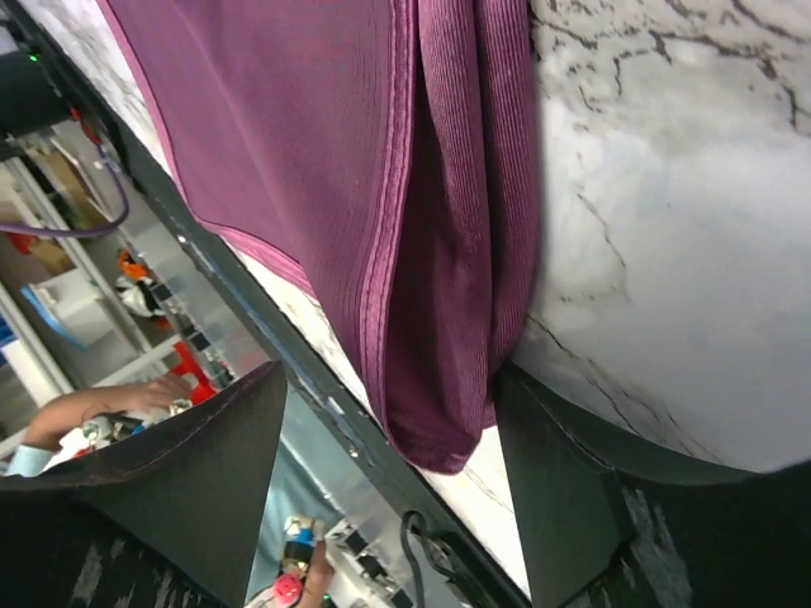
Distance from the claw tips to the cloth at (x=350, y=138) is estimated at 6.8 cm.
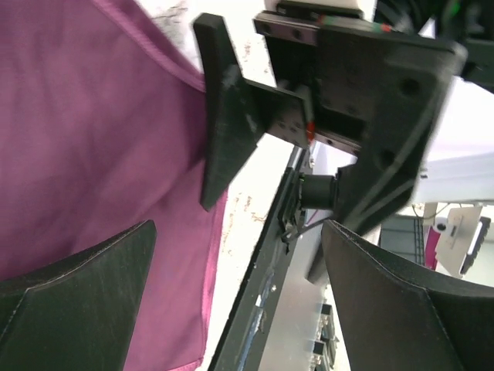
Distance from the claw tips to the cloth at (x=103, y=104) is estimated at 10.3 cm.
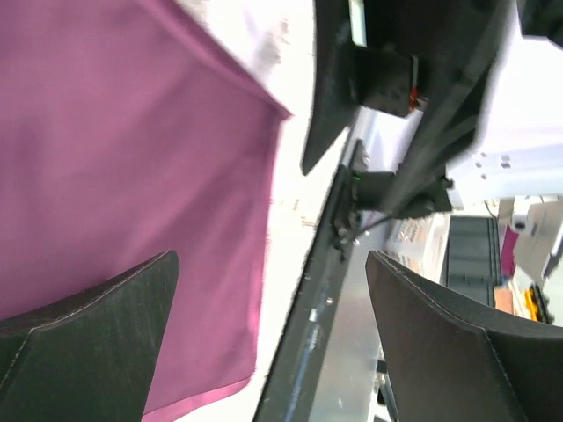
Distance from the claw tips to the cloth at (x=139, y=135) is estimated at 9.7 cm.
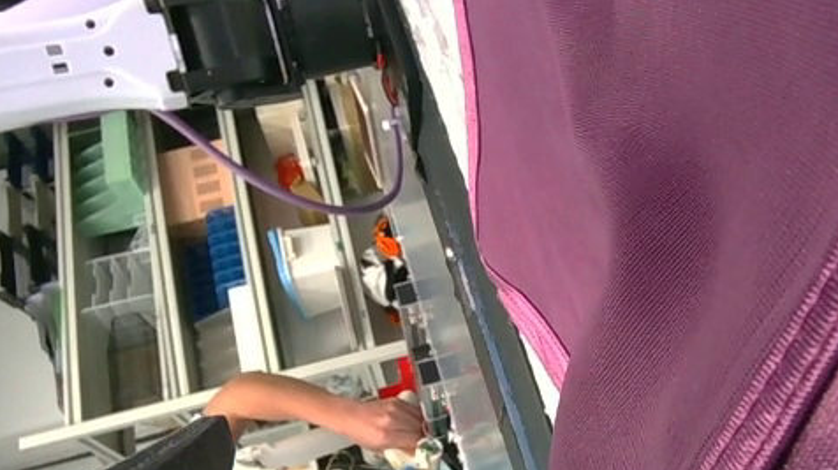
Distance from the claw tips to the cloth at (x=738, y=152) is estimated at 8.3 cm.
